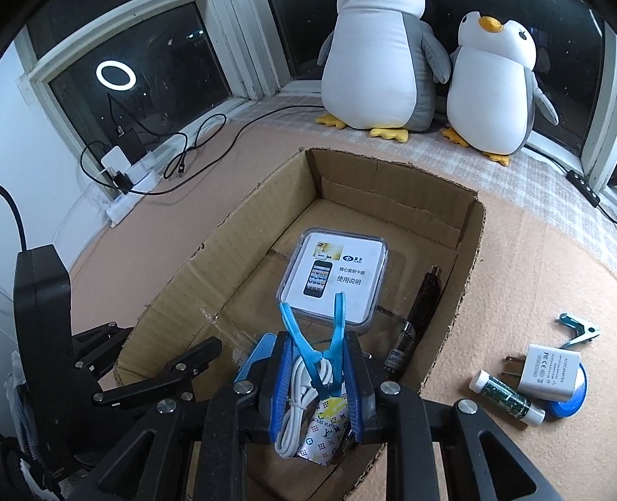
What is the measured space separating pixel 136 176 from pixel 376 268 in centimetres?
45.0

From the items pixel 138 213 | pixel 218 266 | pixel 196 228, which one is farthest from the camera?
pixel 138 213

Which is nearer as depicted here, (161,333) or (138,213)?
(161,333)

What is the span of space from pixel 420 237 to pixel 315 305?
0.115m

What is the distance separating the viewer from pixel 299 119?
16.79 inches

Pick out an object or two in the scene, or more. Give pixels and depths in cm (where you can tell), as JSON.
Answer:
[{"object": "clear case", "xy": [336, 275]}, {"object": "cork-coloured table", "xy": [522, 275], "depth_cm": 17.1}, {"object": "green vial", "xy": [507, 397], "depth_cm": 11.1}, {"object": "blue disc", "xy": [571, 404]}, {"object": "white charger", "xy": [549, 370]}, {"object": "black pen", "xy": [419, 312], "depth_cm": 16.4}]

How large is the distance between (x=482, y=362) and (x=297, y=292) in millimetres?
150

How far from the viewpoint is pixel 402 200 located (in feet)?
0.684

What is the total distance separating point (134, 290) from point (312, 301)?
0.244m

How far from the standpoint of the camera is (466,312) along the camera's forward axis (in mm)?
169

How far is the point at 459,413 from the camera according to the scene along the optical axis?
5.5 cm

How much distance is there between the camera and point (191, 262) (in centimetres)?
18.0

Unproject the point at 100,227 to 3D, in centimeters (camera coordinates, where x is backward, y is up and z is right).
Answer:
(-37.8, 5.5, -40.9)

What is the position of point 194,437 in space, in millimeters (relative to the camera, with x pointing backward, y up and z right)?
(-58, -57, -37)

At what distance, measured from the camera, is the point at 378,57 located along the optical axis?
10.06 inches

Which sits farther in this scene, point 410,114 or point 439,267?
point 410,114

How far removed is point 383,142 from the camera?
1.074 ft

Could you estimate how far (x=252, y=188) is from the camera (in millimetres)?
320
